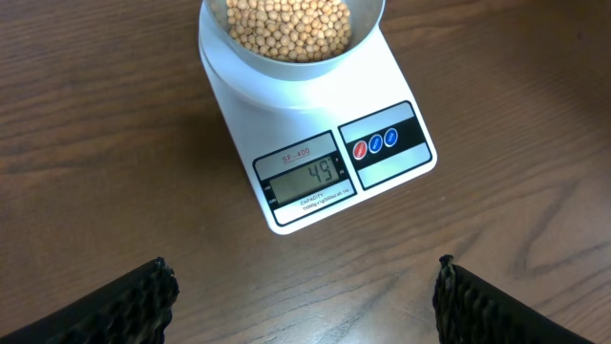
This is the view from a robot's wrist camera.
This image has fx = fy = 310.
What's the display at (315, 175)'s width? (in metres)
0.020 m.
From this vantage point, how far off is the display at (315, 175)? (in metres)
0.242 m.
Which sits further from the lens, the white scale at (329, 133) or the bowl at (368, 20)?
The white scale.
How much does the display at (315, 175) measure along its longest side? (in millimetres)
51 mm.
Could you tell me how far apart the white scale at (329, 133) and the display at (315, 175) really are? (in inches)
1.4 in.
